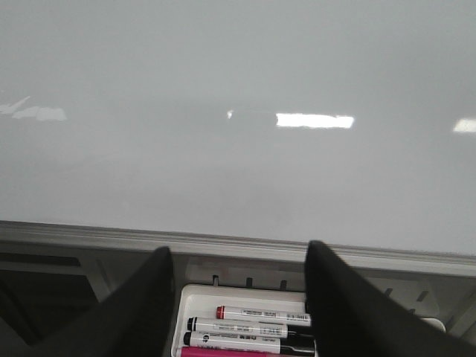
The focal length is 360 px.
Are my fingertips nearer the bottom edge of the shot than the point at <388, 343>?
No
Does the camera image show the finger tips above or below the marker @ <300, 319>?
Above
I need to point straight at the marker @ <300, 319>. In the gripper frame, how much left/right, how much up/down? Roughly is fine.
Right 3 inches and down 9 inches
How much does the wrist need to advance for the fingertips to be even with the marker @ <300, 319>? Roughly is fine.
9 inches
